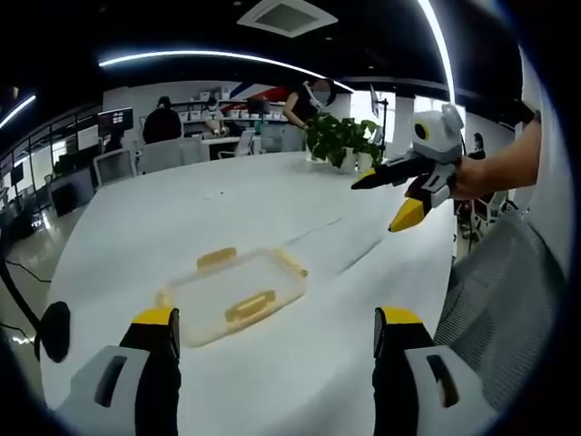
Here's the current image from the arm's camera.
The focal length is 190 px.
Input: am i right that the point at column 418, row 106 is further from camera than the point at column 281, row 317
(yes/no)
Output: Yes
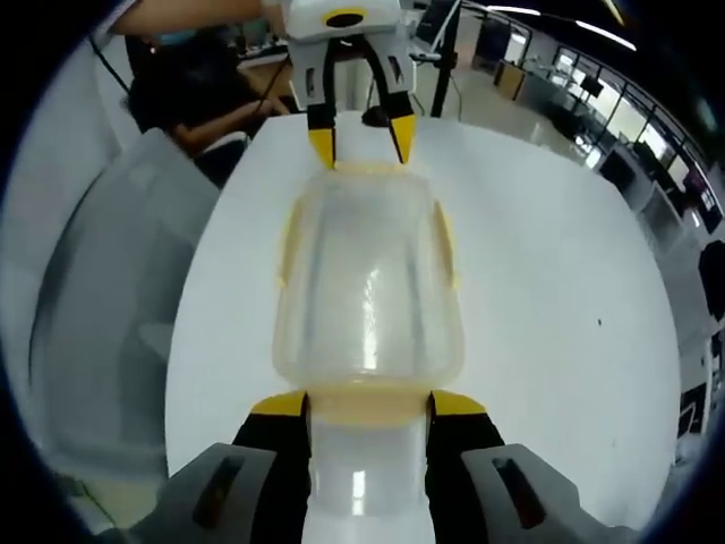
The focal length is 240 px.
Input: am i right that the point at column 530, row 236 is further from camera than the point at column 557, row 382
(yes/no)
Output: Yes
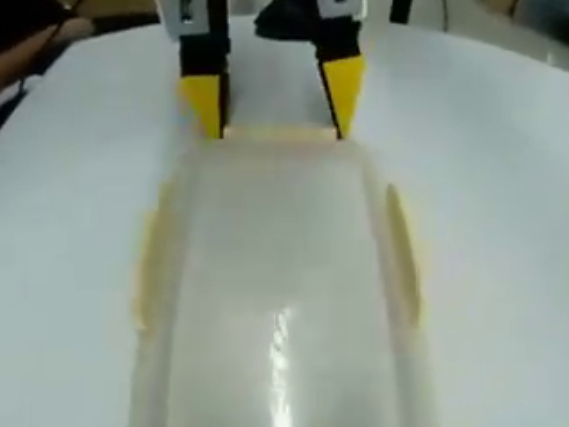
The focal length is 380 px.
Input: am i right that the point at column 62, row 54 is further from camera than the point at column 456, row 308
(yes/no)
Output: Yes
